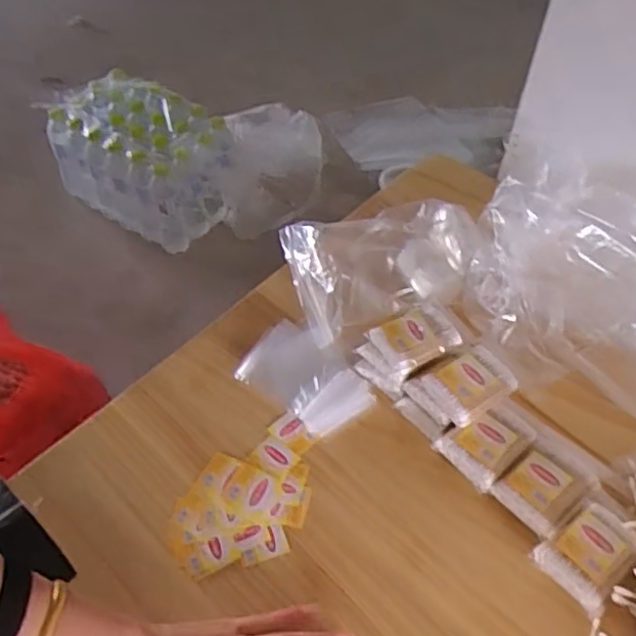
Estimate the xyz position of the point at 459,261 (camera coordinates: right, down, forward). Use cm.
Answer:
(15.3, -6.1, 69.4)

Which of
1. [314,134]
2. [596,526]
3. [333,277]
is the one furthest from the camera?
[314,134]

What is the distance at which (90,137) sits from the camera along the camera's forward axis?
4.421ft

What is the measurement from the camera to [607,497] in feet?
1.817

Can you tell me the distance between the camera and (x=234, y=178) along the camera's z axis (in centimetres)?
144.2

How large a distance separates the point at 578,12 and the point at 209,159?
0.848 meters

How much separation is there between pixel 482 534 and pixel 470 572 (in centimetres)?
3.5

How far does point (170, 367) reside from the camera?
677 millimetres

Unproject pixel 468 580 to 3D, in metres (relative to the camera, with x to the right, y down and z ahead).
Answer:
(0.127, 0.220, 0.539)

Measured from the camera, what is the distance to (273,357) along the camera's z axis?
667mm

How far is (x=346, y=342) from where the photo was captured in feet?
2.195

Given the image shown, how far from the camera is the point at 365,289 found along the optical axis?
69.5 centimetres

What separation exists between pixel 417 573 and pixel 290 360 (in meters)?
0.239

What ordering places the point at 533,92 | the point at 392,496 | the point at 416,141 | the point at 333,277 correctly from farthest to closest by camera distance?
the point at 416,141 → the point at 533,92 → the point at 333,277 → the point at 392,496

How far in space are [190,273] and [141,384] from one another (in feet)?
2.531

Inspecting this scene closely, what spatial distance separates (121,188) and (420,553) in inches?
43.92

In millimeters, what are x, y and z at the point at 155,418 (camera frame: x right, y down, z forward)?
(-163, 101, 646)

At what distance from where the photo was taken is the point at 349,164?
1.638 m

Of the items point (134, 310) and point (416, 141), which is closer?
point (134, 310)

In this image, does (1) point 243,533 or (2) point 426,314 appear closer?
(1) point 243,533

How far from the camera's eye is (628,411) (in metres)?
0.605

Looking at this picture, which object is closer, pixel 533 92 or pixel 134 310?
pixel 533 92

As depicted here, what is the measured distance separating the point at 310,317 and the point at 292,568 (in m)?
0.259
